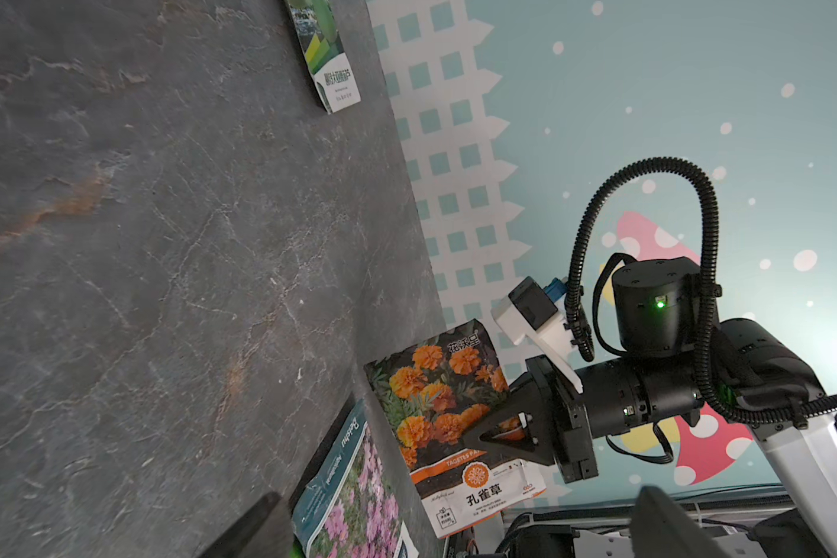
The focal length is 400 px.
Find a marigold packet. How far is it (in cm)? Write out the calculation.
Location: (439, 384)
Edges: (422, 343), (493, 513)
Size in pixels = sqrt((493 - 422)^2 + (513 - 343)^2) = 184 px
Actual size ≈ 15.2 cm
Depth = focal length * actual size / size in pixels = 400 * 15.2 / 184 = 33.0 cm
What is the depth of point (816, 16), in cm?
49.8
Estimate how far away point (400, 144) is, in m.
0.57
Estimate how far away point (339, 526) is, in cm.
27.1
